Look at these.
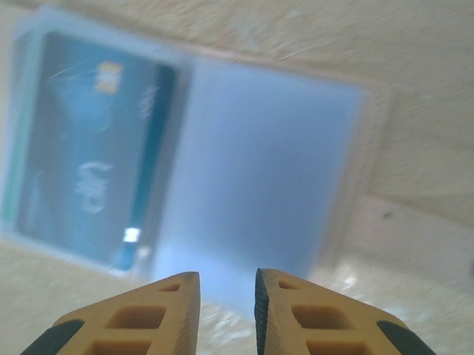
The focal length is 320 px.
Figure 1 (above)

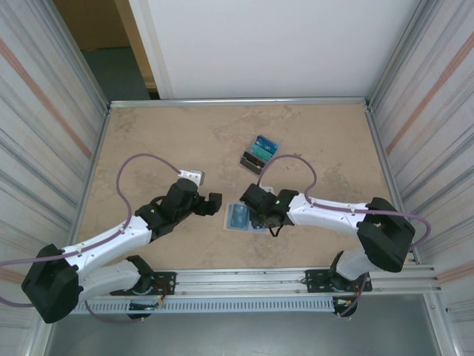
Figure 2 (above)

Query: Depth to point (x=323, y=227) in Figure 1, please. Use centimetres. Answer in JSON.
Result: {"answer_cm": 13.0}
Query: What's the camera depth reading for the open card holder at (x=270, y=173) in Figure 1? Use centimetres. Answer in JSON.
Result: {"answer_cm": 12.6}
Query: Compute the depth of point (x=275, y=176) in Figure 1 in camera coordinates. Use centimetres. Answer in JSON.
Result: {"answer_cm": 12.6}
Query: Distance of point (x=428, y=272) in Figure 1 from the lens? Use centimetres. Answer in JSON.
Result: {"answer_cm": 12.7}
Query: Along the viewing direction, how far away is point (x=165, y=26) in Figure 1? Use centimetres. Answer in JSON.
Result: {"answer_cm": 12.4}
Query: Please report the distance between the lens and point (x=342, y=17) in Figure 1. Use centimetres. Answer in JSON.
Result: {"answer_cm": 11.6}
